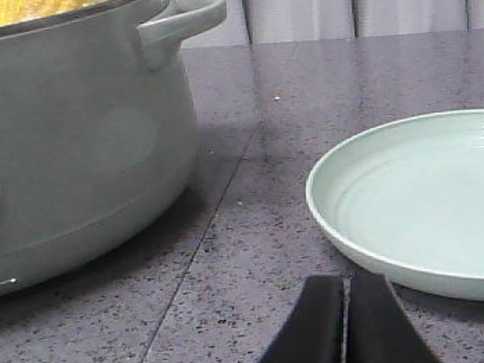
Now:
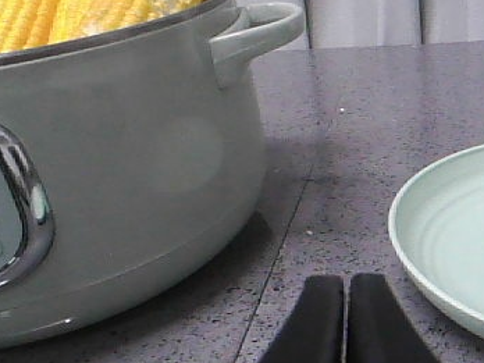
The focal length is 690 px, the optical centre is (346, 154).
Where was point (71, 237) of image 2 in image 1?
[14, 201]
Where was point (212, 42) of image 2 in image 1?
[140, 28]
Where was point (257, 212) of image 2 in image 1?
[191, 187]
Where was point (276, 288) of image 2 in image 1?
[207, 250]
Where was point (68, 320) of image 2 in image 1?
[13, 280]
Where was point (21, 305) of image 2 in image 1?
out of view
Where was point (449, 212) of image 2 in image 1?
[364, 180]
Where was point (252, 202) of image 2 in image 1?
[184, 175]
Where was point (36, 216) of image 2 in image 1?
out of view
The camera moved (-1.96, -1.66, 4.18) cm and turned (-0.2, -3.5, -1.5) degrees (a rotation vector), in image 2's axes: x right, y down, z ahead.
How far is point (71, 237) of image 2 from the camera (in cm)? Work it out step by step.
In image 1: (14, 201)
Lens distortion: small
Without the rotation = (14, 201) rotated by (0.2, 3.5, 1.5) degrees = (64, 189)
Disparity in y = 189 − 237 = -48 px
Pixels from centre = 189 − 154 = 35 px
Depth = (focal length × move down − pixels from centre × move ahead) ÷ disparity = (690 × (-1.66) − 35 × 4.18) ÷ (-48) = (-1145.4 − 146.3) ÷ (-48) = -1291.7 ÷ (-48) = 26.9 cm
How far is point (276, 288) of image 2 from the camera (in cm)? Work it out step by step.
In image 1: (207, 250)
Lens distortion: small
Without the rotation = (207, 250) rotated by (0.2, 3.5, 1.5) degrees = (248, 243)
Disparity in y = 243 − 288 = -45 px
Pixels from centre = 243 − 154 = 89 px
Depth = (focal length × move down − pixels from centre × move ahead) ÷ disparity = (690 × (-1.66) − 89 × 4.18) ÷ (-45) = (-1145.4 − 372.02) ÷ (-45) = -1517.42 ÷ (-45) = 33.7 cm
